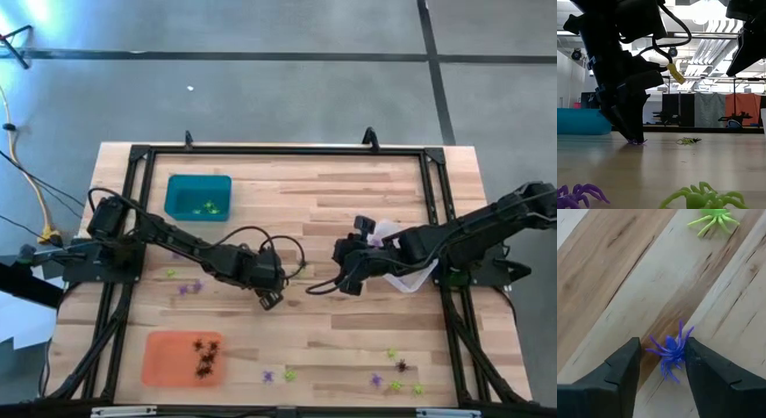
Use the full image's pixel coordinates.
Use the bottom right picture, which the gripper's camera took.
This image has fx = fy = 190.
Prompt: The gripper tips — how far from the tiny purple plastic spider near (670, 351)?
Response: 0.4 centimeters

